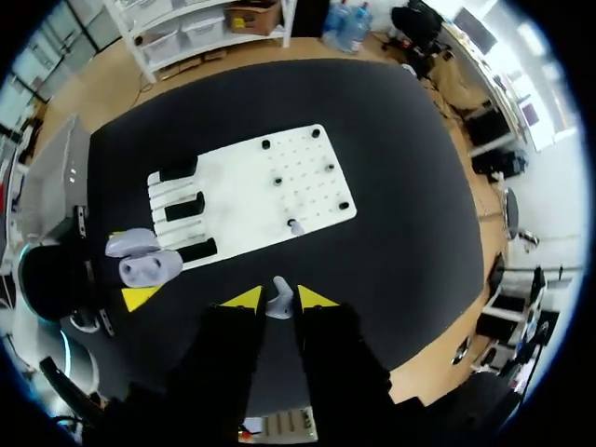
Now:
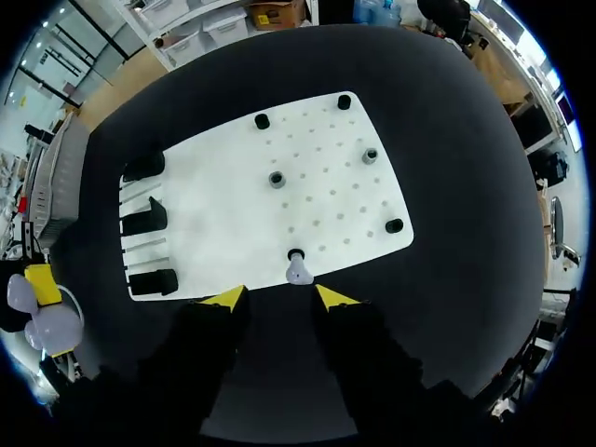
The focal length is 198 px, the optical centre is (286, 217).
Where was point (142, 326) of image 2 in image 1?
[175, 294]
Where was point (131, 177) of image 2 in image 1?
[169, 178]
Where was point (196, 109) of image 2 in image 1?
[212, 128]
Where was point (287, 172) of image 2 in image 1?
[282, 177]
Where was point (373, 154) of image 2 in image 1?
[332, 166]
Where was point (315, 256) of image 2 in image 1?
[301, 222]
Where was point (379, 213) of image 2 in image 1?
[335, 199]
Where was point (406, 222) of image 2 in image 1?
[351, 203]
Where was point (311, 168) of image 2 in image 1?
[296, 174]
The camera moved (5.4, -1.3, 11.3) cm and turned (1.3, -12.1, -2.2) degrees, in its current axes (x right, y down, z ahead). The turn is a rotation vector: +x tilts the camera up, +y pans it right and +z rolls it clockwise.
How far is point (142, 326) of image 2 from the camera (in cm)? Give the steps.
Same point in image 1: (175, 294)
Lens distortion: too large to triangulate
Depth by eye ≈ 15.9 cm
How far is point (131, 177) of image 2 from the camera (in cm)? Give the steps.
Same point in image 1: (169, 178)
Lens distortion: too large to triangulate
Depth by eye ≈ 15.6 cm
